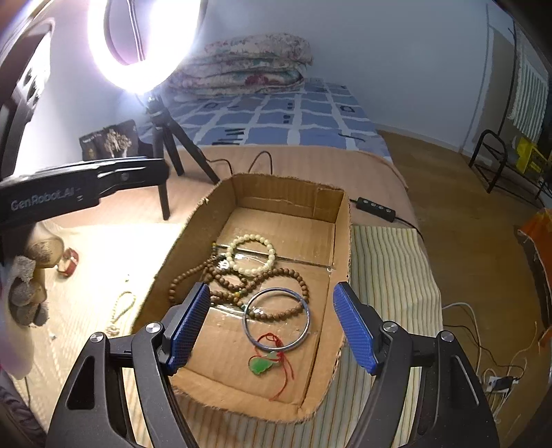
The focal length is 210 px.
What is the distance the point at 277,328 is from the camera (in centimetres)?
20.4

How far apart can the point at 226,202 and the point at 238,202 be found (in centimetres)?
2.7

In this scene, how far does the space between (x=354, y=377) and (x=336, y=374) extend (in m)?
0.020

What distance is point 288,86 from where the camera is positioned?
2.770 feet

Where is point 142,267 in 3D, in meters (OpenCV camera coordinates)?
(-0.188, 0.056, 0.265)

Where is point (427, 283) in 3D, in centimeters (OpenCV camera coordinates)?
(21.2, 7.3, 22.4)

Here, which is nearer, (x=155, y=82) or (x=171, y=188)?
(x=155, y=82)

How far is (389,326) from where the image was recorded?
0.226 feet

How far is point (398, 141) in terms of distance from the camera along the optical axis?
120.4 centimetres

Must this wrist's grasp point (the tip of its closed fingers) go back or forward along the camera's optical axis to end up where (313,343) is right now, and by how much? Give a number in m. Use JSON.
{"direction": "forward", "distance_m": 0.062}

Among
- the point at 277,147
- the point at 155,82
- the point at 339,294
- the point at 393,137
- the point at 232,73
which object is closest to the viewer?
the point at 339,294

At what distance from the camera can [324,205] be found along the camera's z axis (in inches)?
11.11

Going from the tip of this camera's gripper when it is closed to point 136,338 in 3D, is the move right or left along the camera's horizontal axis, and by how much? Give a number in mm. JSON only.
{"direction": "left", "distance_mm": 53}

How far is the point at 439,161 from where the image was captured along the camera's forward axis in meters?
1.060

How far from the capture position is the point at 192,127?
2.043 ft

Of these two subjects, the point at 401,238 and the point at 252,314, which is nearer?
the point at 252,314

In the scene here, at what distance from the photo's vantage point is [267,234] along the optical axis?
11.30 inches

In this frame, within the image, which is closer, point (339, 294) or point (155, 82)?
point (339, 294)

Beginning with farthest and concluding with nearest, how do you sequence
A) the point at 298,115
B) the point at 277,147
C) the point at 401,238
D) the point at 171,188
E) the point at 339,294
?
the point at 298,115 > the point at 277,147 > the point at 171,188 > the point at 401,238 > the point at 339,294

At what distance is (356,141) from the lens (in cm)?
50.7

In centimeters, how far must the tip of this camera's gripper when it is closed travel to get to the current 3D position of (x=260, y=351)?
10.5

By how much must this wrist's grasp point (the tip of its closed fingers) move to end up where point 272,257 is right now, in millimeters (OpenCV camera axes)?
(-1, -2, 125)

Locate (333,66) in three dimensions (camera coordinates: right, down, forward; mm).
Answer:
(405, -1060, 1041)

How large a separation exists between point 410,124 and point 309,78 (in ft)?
2.730

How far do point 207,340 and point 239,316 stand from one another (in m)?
0.045

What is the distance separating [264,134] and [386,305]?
51.0 centimetres

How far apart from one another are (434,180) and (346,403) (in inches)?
48.83
